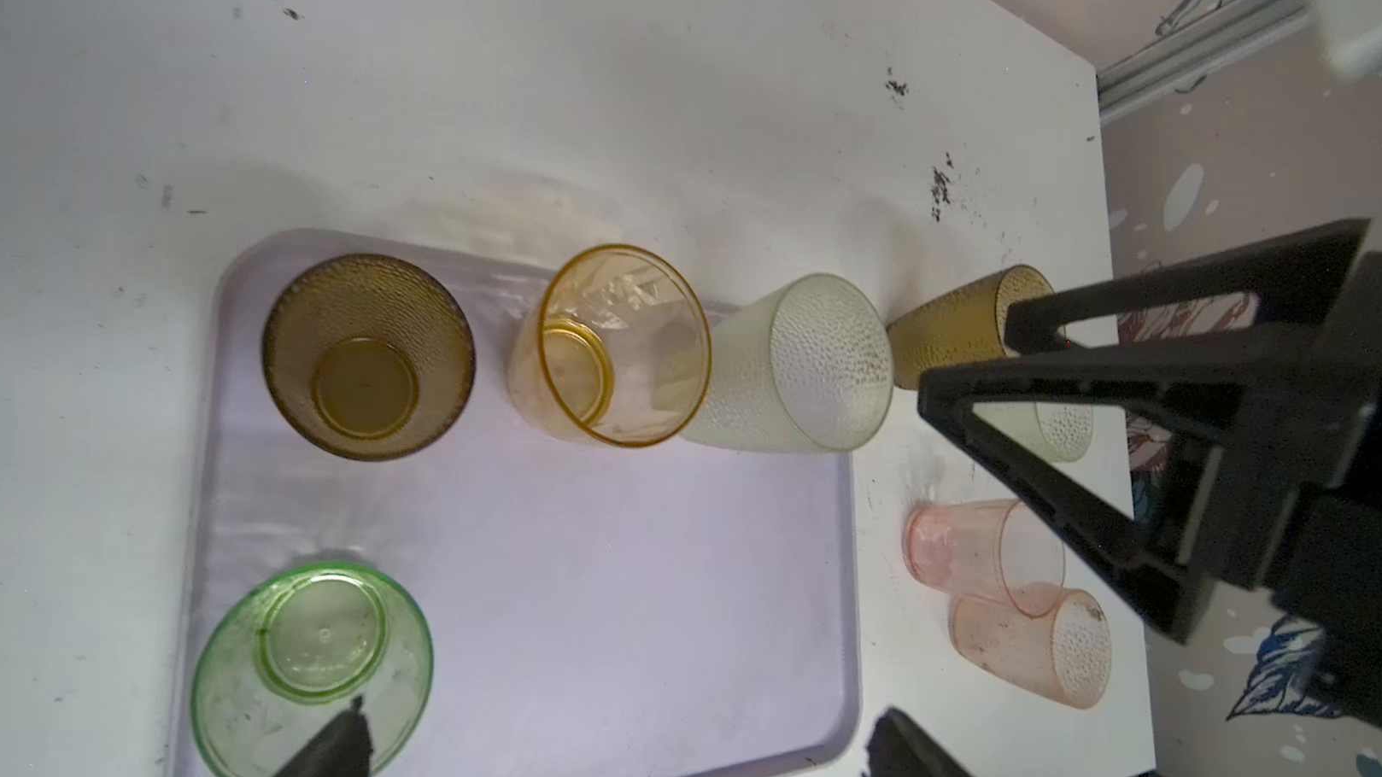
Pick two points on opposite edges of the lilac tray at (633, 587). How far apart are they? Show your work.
Actual span ≈ 38.6 cm
Edge pixels: (192, 544), (855, 606)
Span in pixels = √((855 − 192)² + (606 − 544)²) = 666 px
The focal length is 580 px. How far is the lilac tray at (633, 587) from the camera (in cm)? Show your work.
Distance from the camera = focal length × actual span ÷ span in pixels = 580 × 38.6 ÷ 666 = 33.6 cm
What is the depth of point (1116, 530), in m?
0.146
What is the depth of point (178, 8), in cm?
27.0
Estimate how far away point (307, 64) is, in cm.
29.2
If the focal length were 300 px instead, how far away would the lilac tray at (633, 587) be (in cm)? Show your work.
Distance from the camera = focal length × actual span ÷ span in pixels = 300 × 38.6 ÷ 666 = 17.4 cm
